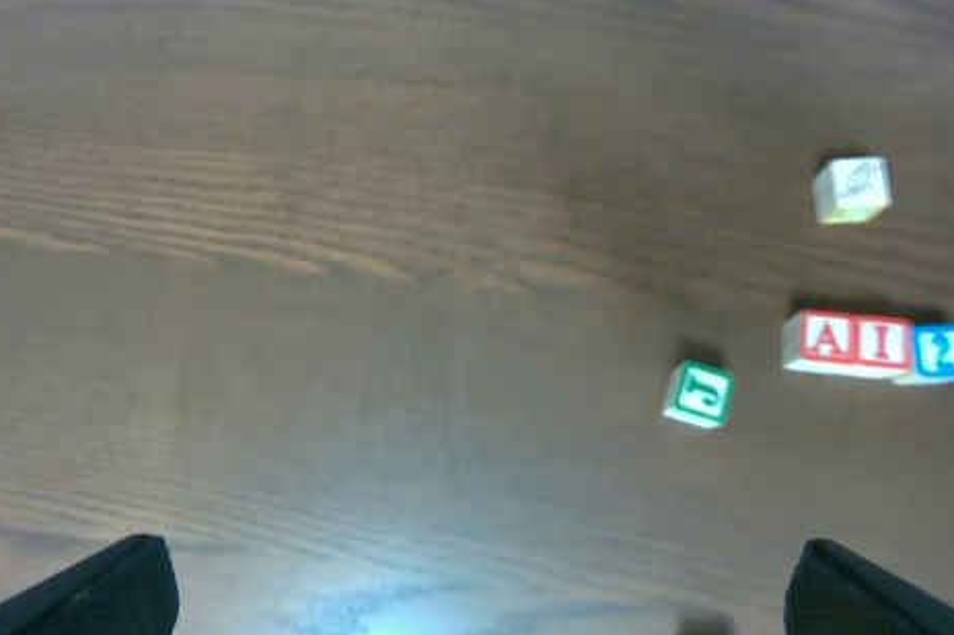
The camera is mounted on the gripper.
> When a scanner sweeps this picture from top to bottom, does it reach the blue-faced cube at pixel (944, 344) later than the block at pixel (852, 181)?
Yes.
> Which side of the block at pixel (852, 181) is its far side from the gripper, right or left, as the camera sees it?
Right.
